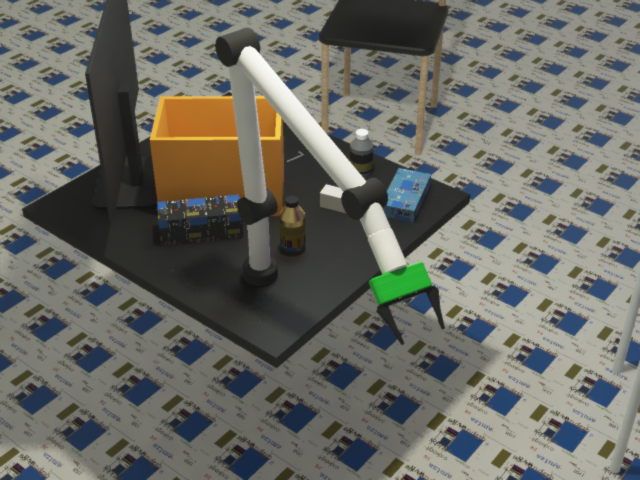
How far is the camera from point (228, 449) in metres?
2.661

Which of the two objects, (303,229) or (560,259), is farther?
(560,259)

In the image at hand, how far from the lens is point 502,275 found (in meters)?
3.242

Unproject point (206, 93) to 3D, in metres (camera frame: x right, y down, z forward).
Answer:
(-0.492, -0.636, 4.205)

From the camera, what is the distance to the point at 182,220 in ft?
7.350

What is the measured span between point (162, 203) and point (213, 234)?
141 mm

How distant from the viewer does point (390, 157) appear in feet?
12.489

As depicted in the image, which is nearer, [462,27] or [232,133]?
[232,133]

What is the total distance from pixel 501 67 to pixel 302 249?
2446 mm

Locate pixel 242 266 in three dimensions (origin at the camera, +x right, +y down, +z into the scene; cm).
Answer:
(-17.7, 6.1, 221.7)

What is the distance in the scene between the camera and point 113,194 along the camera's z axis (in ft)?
7.184

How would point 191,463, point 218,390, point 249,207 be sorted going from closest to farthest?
point 249,207 < point 191,463 < point 218,390

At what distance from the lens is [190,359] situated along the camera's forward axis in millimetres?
2933

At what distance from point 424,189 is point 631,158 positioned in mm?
1711

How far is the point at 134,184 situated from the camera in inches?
96.39

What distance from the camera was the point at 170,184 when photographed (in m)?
2.309

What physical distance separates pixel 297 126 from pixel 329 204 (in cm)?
57.9
